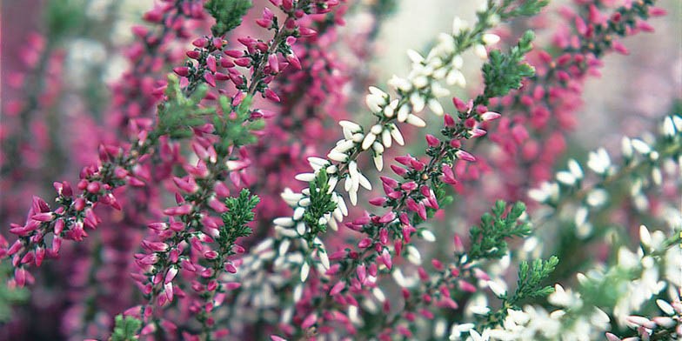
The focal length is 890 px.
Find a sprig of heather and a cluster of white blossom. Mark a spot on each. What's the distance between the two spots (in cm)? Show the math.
Sprig of heather: at (414, 191), depth ≈ 19.3 cm
Cluster of white blossom: at (384, 128), depth ≈ 18.7 cm
Offset in the image plane ≈ 1.5 cm
Depth offset = 19.3 − 18.7 = 0.6 cm
Straight-line distance = √(offset in the image plane² + depth offset²) = √(1.5² + 0.6²) = 1.6 cm
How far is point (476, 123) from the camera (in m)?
0.193
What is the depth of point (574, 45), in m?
0.225
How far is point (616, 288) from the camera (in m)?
0.169
